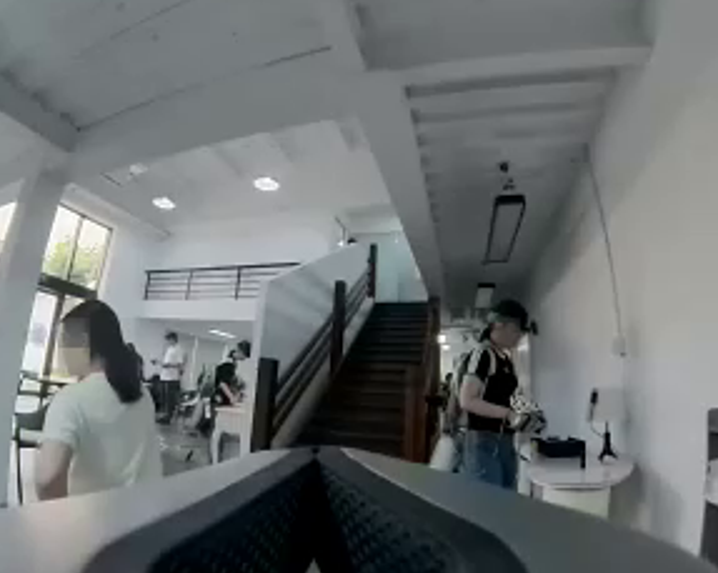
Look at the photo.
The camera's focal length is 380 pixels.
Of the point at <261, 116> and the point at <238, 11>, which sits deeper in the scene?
The point at <261, 116>.

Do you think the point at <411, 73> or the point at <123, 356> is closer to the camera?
The point at <123, 356>.

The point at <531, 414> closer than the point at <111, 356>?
No.

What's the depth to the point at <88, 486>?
0.86 m.

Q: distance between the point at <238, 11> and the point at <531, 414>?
2.30 m.

